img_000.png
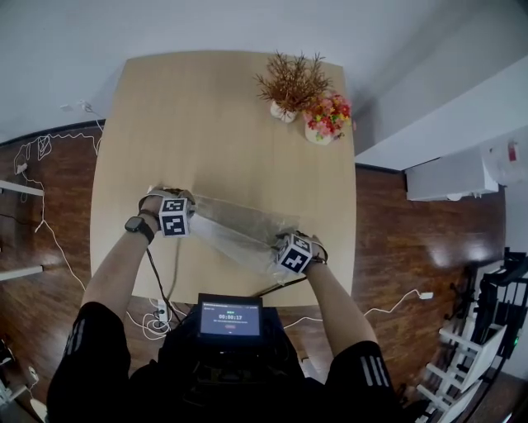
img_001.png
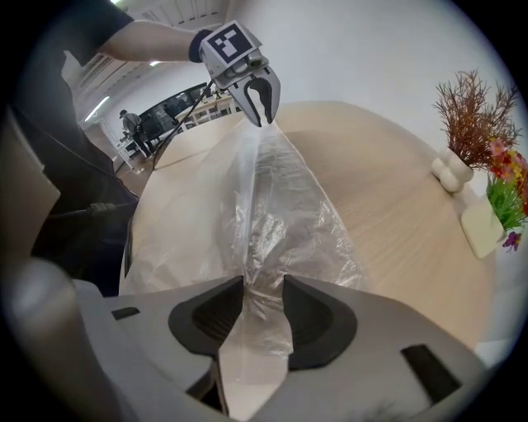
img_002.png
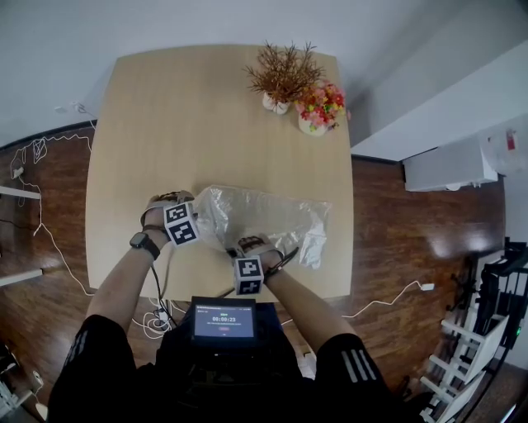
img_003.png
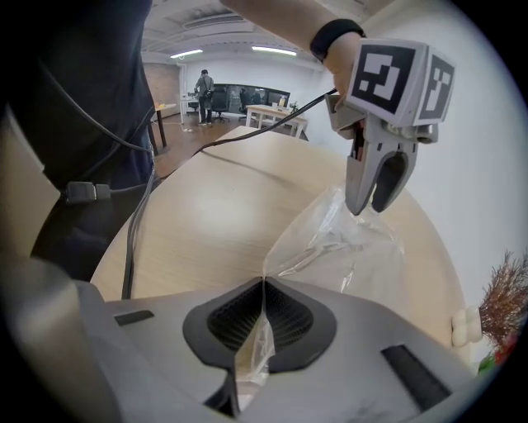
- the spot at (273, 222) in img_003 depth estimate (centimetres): 15.8
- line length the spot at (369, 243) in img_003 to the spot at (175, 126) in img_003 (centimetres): 421.2
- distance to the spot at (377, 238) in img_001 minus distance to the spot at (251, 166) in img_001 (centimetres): -7.8
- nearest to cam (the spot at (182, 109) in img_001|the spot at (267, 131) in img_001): spot at (267, 131) in img_001
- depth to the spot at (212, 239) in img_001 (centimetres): 13.6
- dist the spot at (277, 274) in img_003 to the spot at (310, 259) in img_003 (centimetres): 4.3
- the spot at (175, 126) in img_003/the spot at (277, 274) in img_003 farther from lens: spot at (175, 126) in img_003
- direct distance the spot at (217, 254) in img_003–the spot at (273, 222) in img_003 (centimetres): 7.7
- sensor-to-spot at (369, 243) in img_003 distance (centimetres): 15.9
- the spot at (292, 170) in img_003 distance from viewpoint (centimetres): 26.4
